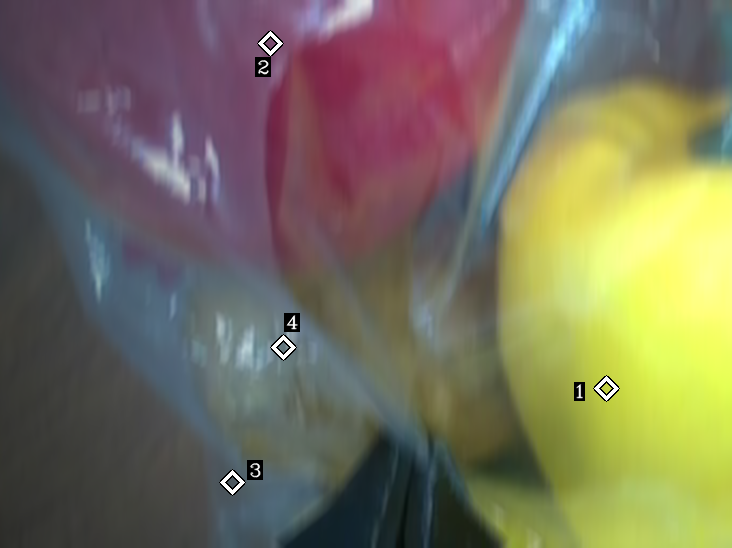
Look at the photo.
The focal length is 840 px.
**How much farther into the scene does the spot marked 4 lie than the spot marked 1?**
2.9 cm

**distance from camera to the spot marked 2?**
11.8 cm

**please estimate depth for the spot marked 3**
19.5 cm

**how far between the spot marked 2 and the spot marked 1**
7.0 cm

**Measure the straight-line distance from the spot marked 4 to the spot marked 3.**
5.7 cm

